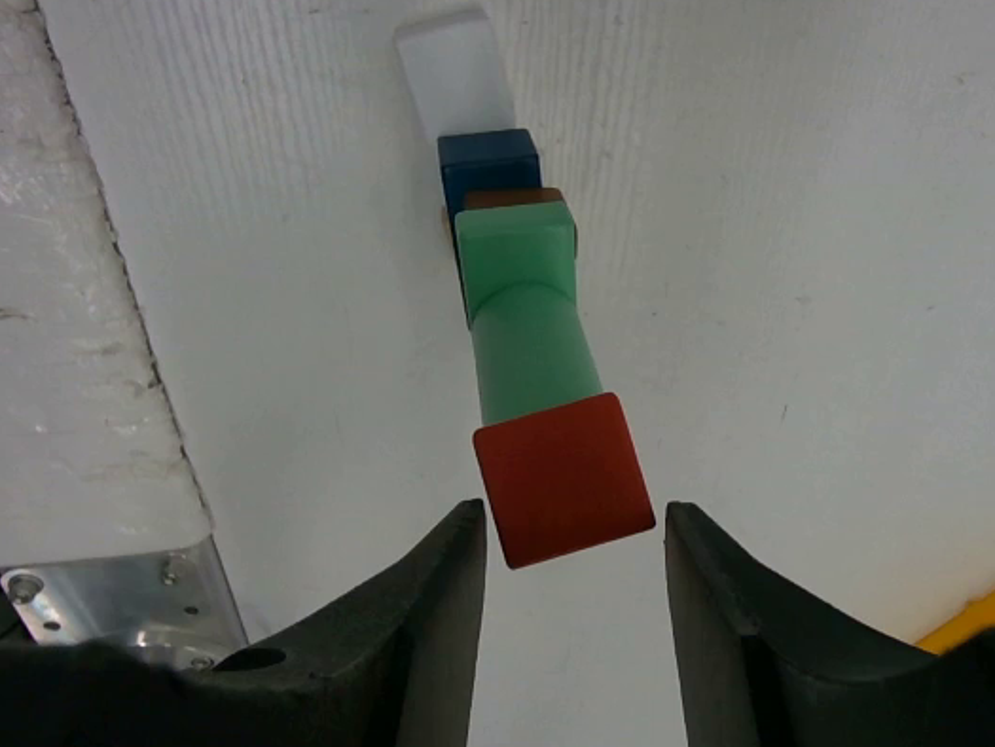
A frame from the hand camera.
**How far away is the blue block @ (484,163) from the hand's fingertips?**
0.119 meters, roughly.

**How far should you strafe to line up with the red block @ (560,478)?**
Looks like 0.004 meters left.

**How much lateral travel brings the tool tip in line with the pale flat plank?**
About 0.044 meters left.

**From the camera, how far is the red block @ (560,478)?**
Approximately 0.141 meters.

**What's the along-axis gap between the gripper tips and the pale flat plank?**
Approximately 0.152 meters.

